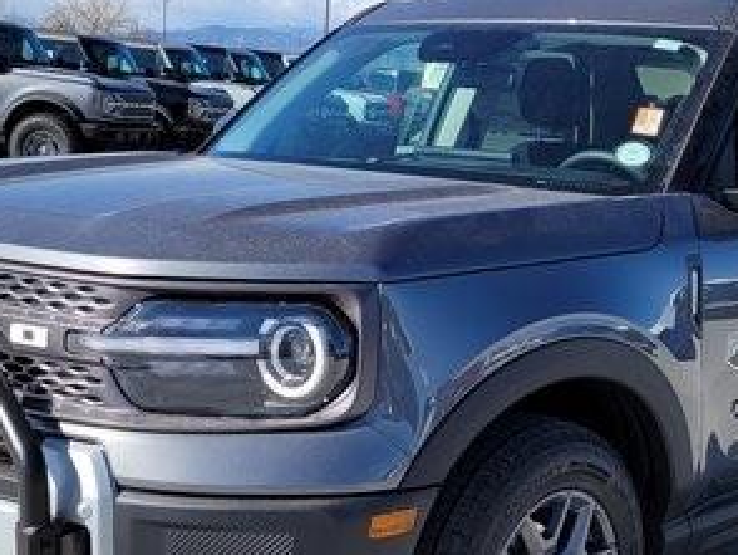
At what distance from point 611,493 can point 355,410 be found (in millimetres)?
889

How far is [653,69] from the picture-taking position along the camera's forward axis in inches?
158

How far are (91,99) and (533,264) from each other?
15.4 metres

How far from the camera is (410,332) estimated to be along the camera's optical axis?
289 cm

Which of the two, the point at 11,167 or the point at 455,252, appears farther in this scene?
the point at 11,167

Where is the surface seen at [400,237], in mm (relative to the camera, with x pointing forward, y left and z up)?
(2969, -64, 81)

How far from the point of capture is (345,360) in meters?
2.82

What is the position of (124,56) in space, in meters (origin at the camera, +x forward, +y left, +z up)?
(24.44, 3.99, 3.60)

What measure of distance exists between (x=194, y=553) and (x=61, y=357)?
0.48 meters

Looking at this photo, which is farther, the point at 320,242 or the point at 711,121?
the point at 711,121

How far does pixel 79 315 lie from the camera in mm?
2904

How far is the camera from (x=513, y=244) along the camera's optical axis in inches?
126

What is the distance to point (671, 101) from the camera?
3.90 m

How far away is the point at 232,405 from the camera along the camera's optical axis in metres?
2.81

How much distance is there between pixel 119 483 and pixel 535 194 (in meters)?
1.37

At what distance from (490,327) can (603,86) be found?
4.00 ft

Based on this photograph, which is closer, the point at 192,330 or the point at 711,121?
the point at 192,330

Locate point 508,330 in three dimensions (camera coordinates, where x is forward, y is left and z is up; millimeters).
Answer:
(3083, -293, -111)

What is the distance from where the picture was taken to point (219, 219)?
9.99ft

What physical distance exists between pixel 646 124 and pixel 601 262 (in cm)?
65

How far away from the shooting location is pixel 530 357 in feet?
10.2
